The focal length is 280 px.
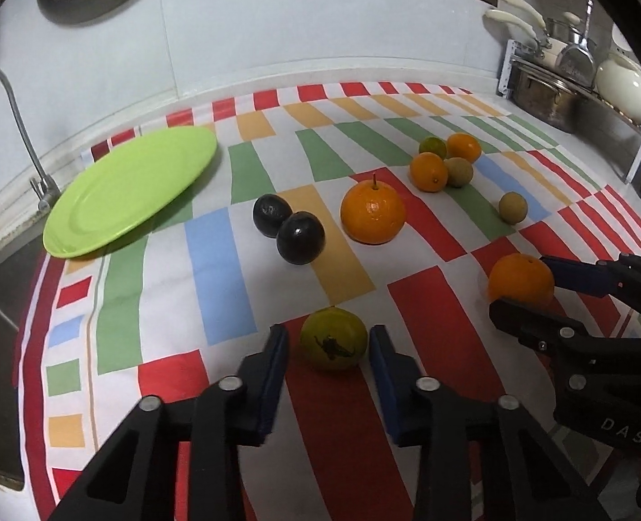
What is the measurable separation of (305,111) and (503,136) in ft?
0.95

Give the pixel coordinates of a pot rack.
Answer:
[570, 91]

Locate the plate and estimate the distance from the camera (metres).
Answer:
[129,190], 0.229 metres

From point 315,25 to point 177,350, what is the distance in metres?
0.47

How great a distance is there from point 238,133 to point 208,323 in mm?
250

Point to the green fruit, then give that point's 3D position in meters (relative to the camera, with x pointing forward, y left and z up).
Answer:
[334,338], at (0.109, -0.006, -0.031)

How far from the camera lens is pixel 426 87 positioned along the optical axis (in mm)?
433

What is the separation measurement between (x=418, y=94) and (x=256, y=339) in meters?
0.48

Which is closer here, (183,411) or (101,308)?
(183,411)

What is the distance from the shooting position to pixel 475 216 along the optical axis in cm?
19.1

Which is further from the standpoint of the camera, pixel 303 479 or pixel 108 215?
pixel 108 215

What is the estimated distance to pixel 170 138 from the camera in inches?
11.05

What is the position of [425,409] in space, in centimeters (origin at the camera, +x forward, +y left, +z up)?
(6.9, -3.1, -4.4)

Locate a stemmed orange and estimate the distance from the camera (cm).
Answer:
(373, 213), 15.4 cm

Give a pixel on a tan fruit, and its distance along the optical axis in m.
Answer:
(459, 172), 0.202 m

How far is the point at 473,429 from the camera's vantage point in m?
0.06

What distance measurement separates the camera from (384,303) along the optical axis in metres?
0.14

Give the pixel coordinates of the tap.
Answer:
(16, 105)

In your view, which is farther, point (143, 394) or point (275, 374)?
point (143, 394)

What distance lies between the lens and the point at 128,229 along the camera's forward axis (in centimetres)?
16.7

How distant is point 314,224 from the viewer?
0.515 ft

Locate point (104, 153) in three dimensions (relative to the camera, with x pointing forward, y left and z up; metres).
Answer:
(0.303, 0.332, 0.164)

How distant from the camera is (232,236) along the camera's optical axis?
0.598 feet
